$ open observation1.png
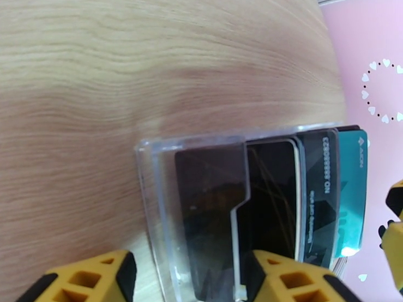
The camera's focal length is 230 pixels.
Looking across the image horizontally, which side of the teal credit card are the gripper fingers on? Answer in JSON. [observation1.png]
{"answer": "left"}
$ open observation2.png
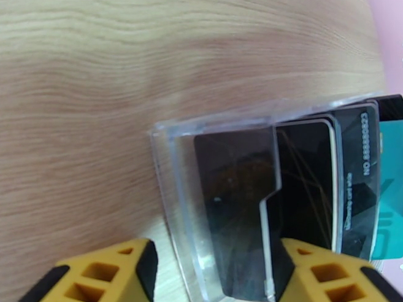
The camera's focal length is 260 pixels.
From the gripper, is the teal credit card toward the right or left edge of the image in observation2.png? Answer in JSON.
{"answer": "right"}
